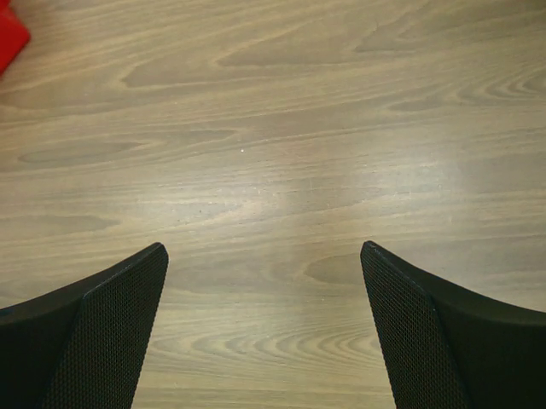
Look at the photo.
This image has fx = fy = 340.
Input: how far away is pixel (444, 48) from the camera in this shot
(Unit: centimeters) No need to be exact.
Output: It's 29 centimeters away.
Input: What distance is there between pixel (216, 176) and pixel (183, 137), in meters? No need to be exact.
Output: I get 0.05 meters.
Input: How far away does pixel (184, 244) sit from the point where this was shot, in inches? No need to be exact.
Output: Roughly 13 inches.
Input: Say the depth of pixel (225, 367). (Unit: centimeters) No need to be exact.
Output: Pixel (225, 367) sits about 33 centimeters away.
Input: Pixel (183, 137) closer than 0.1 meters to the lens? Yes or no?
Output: no
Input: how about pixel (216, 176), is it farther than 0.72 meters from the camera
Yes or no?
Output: no
